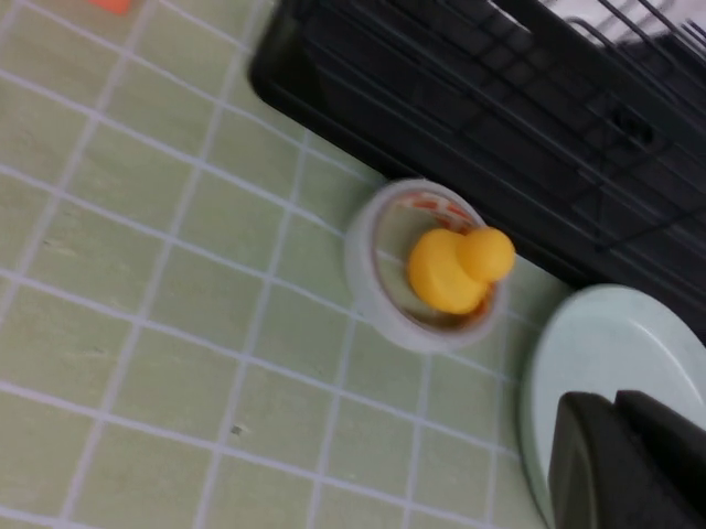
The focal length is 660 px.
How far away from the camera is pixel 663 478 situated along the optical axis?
0.275 feet

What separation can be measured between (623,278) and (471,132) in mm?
143

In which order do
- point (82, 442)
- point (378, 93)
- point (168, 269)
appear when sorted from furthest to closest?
point (378, 93)
point (168, 269)
point (82, 442)

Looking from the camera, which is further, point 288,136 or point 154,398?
point 288,136

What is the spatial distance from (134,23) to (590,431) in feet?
1.065

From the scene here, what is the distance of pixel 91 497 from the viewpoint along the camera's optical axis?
250 mm

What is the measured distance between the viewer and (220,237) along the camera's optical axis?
32.1 centimetres

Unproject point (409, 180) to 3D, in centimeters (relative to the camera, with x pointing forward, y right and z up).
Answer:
(37.9, 3.4, 5.3)

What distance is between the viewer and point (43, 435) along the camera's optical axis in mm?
249

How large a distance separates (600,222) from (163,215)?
0.951 ft

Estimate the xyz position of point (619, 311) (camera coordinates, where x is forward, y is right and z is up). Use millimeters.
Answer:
(445, 179, -25)

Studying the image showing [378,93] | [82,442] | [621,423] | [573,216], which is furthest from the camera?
[573,216]

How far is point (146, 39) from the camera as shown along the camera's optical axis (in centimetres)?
34.5

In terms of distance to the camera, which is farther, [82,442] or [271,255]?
[271,255]

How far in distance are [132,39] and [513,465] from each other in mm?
300

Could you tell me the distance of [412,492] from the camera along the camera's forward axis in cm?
32.3

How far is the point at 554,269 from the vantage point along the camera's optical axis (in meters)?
0.439

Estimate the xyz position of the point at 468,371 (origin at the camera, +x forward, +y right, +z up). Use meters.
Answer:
(0.372, 0.066, -0.055)

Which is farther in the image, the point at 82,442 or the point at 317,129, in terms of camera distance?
the point at 317,129

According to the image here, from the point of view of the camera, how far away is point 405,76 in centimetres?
40.0

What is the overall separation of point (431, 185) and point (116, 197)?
175 millimetres

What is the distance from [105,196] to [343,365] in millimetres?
136

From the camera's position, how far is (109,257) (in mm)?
289
